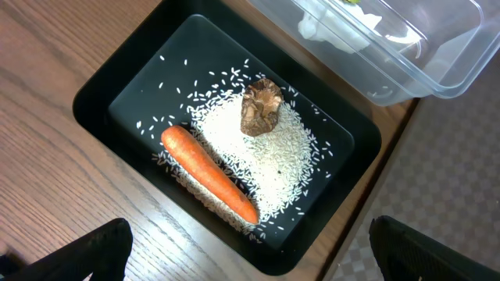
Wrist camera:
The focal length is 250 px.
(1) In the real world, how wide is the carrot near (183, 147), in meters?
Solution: 0.023 m.
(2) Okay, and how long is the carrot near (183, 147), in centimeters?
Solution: 12.8 cm.
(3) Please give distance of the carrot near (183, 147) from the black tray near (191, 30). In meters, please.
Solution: 0.142 m.
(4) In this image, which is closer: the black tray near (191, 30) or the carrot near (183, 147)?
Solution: The carrot.
